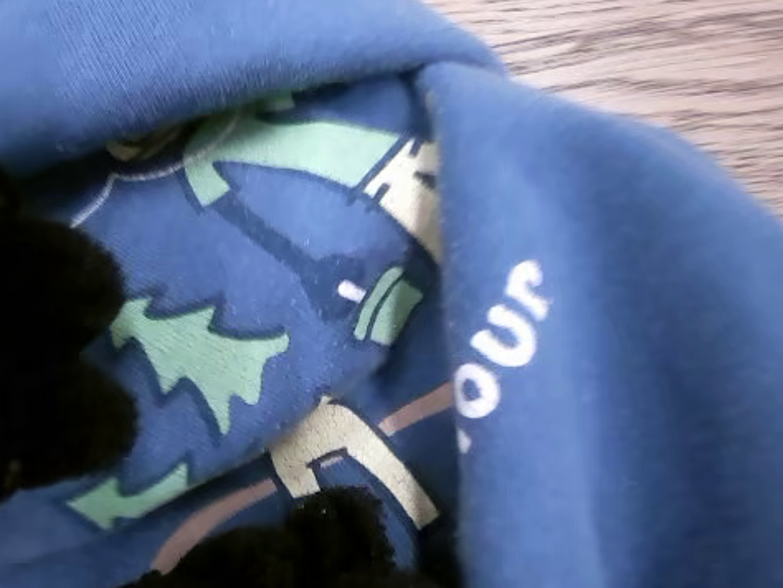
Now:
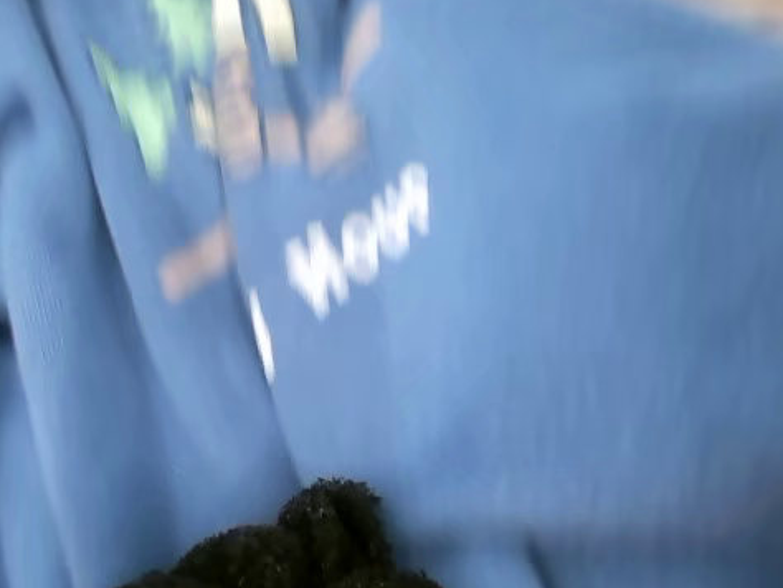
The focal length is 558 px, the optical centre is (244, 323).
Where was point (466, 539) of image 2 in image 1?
out of view
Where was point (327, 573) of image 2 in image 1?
on the gripper
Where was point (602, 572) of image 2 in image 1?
out of view
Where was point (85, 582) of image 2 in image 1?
out of view
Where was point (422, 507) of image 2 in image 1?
out of view
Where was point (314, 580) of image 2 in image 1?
on the gripper
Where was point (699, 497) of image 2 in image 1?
out of view
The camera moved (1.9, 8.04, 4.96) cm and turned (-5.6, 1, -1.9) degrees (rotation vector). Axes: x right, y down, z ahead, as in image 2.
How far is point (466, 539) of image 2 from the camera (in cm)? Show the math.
Match in image 1: out of view, so can't triangulate
Depth by eye ~ 9.2 cm
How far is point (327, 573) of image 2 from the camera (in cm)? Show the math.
Match in image 1: it moves with the camera, so can't triangulate
Depth by eye ~ 8.2 cm
